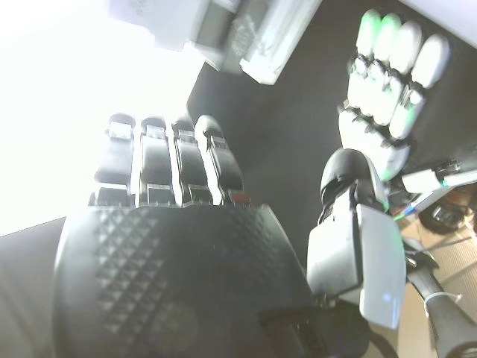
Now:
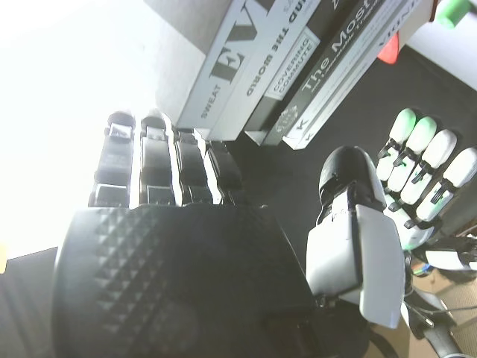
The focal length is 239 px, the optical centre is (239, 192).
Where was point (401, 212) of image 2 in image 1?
[376, 134]
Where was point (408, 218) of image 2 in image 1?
[383, 139]
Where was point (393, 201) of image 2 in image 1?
[368, 124]
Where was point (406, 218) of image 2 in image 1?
[381, 138]
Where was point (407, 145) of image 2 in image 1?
[375, 57]
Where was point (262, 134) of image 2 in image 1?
[222, 53]
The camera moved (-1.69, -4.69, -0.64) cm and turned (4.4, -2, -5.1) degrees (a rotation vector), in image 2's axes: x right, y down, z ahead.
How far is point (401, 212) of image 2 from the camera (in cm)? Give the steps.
Same point in image 1: (376, 134)
Lens distortion: small
Corrected for the turn = (376, 134) rotated by (-4.4, 2, 5.1) degrees = (389, 165)
Shift in y = 165 - 212 = -47 px
Pixels from centre = 165 - 192 = -27 px
Depth = (focal length * move down - pixels from centre * move ahead) / shift = (239 * (-4.69) - (-27) * (-0.64)) / (-47) = (-1120.91 - 17.28) / (-47) = -1138.19 / (-47) = 24.2 cm
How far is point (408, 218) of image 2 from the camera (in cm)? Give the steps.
Same point in image 1: (383, 139)
Lens distortion: too large to triangulate
Depth by eye: about 23.5 cm
